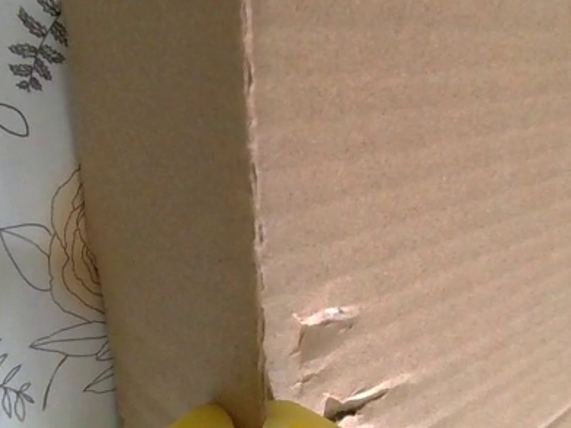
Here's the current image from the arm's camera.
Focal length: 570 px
Question: Tell me how far into the scene the point at (x=340, y=94) sits, measured from the camera. Answer in centimetres.
Answer: 9.1

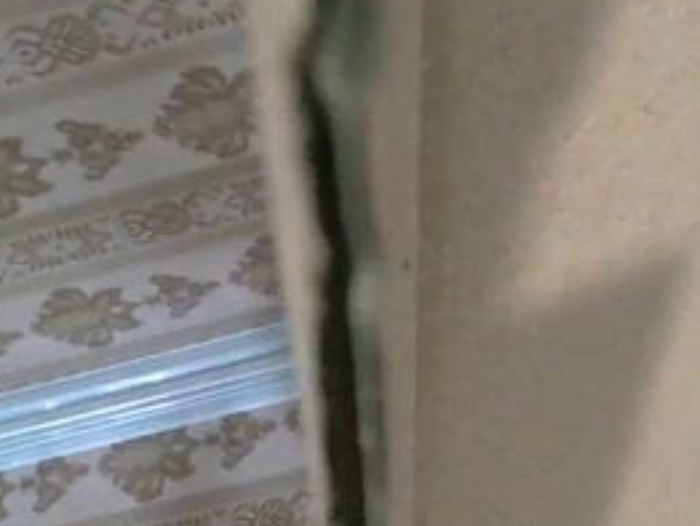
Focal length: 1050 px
Question: Tell me how far into the scene the point at (x=215, y=447) sits, measured from the camera. Answer in centimetres.
Answer: 71.0

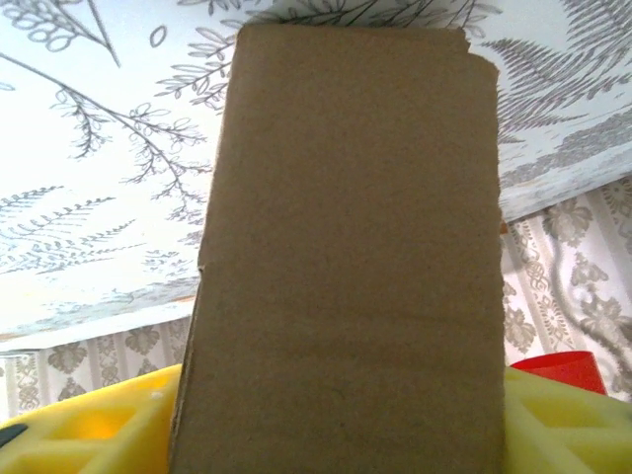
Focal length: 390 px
Question: Tell me how far into the scene the point at (x=316, y=375) sits, measured from the camera. Answer in centimetres.
Answer: 6.5

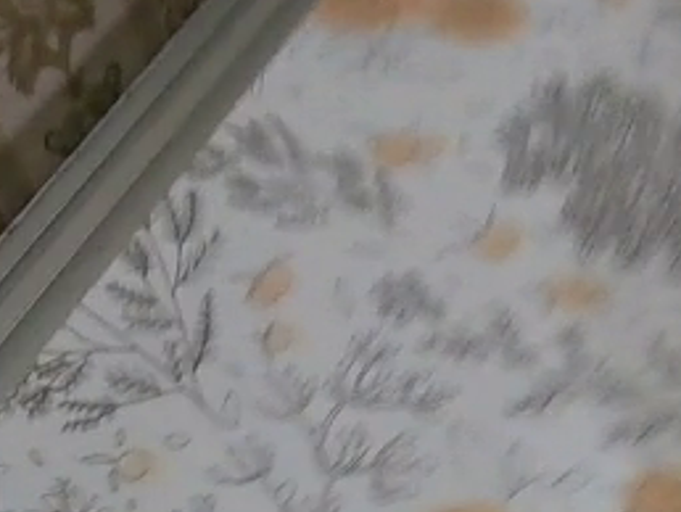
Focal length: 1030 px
Question: Tell me how far into the scene the point at (x=389, y=312) sits, measured from the camera. Answer in centimetres.
Answer: 30.1

